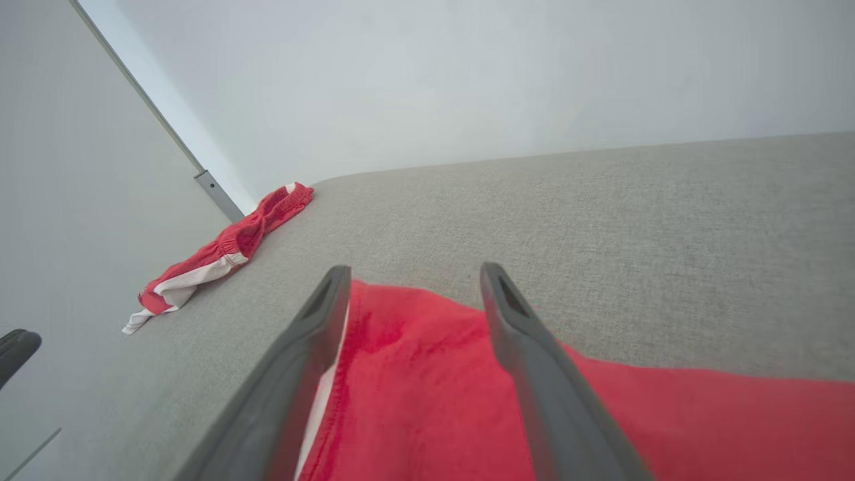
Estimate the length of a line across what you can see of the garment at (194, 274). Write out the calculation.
True size: about 30.5 cm
Opposite edges: (125, 326), (311, 189)
Size in the image = sqrt((311 - 125)^2 + (326 - 189)^2) = 231 px
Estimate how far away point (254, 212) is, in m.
0.482
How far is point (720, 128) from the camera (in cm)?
37.7
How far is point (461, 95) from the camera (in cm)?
51.2
